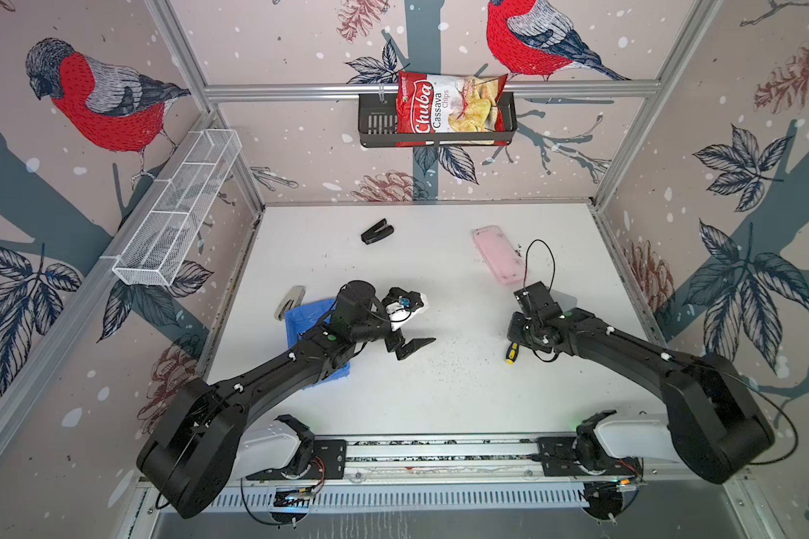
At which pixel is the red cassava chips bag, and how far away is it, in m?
(427, 103), 0.892 m
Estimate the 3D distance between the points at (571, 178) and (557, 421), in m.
0.76
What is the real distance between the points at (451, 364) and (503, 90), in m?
0.69
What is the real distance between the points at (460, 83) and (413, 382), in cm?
72.6
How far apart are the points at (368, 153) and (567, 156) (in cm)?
63.7
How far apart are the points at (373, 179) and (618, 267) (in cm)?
82.0
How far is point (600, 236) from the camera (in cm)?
115.8
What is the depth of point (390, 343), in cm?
73.3
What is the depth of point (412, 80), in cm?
88.0
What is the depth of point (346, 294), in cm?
64.8
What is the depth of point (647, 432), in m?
0.53
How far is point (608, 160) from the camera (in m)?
1.15
